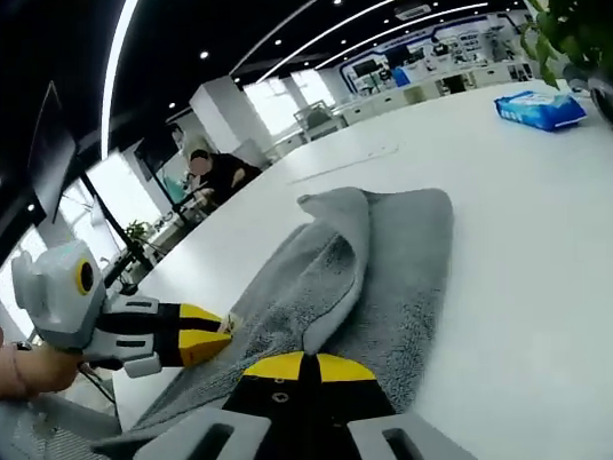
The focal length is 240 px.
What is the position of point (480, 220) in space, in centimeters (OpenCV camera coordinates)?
(14.3, -0.9, 16.1)

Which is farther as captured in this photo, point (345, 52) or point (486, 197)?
point (345, 52)

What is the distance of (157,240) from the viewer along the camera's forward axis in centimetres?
192.4

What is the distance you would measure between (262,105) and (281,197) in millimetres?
5145

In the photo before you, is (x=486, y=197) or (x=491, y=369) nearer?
(x=491, y=369)

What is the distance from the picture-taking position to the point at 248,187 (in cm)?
100.4

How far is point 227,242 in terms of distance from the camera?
0.475 meters

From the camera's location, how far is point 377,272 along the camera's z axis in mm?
142

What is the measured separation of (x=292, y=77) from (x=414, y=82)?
4085 millimetres

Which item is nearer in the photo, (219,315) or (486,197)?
(486,197)

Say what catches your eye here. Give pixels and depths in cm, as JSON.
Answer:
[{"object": "towel", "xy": [387, 268], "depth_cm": 14.2}]

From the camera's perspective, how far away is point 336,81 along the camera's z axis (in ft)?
18.618

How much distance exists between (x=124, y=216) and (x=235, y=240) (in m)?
3.804

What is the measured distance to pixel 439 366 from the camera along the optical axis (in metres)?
0.094

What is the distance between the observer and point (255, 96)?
15.571 ft

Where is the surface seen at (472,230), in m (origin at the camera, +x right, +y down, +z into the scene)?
(0.132, -0.001, 0.159)

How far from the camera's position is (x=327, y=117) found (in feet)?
8.439

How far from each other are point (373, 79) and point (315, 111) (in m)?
3.112
